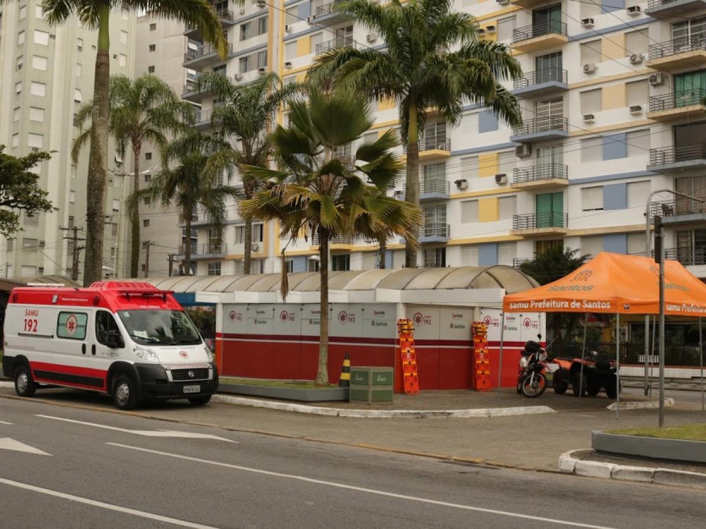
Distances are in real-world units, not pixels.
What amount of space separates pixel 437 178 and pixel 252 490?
44686mm

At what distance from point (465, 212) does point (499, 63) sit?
917 inches

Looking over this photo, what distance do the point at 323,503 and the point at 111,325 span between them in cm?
1085

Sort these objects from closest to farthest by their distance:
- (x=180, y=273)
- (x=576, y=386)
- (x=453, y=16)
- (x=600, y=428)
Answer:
1. (x=600, y=428)
2. (x=576, y=386)
3. (x=453, y=16)
4. (x=180, y=273)

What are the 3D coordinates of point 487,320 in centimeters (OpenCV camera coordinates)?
(390, 163, 2482)

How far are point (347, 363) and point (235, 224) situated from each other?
150 ft

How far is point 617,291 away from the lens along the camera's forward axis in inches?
711

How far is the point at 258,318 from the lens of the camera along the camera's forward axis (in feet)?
88.5

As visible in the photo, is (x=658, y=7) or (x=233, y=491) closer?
(x=233, y=491)

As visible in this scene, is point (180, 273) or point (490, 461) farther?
point (180, 273)

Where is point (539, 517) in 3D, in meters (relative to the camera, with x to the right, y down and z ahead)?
(1.73, 2.35, 7.96)

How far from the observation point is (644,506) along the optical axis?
8.81 m

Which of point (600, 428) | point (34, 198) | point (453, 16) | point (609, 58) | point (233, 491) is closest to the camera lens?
point (233, 491)

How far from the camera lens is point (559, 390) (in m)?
23.7

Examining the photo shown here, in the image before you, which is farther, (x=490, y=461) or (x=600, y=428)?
(x=600, y=428)

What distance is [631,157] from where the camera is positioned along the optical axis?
4420cm

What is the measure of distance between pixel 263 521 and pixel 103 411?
10803mm

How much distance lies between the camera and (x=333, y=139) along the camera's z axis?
19370mm

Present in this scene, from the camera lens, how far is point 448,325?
23.7 m

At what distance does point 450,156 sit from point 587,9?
11.2 meters

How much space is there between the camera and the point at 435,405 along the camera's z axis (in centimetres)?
1920

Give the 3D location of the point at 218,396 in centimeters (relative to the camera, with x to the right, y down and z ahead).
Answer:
(-317, 313, 2017)

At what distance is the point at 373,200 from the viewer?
62.3 feet
